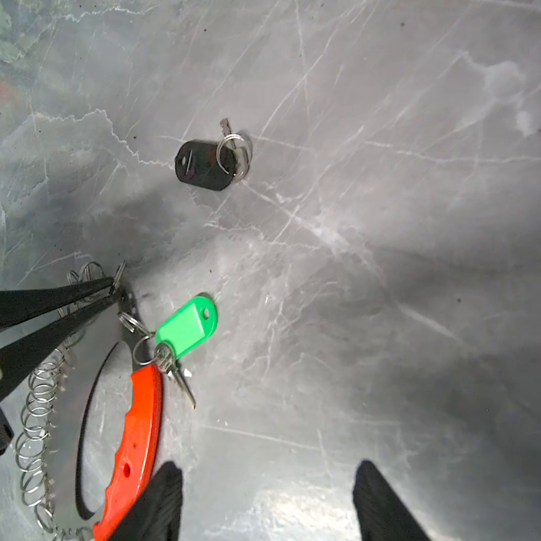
I want a half-size crop that includes the green-tagged key at (186, 318). Which half do I discard, left or right? Answer: right
If the robot shifts sideways to the camera's right, does it go toward or away from the green-tagged key at (186, 318)? Answer: away from
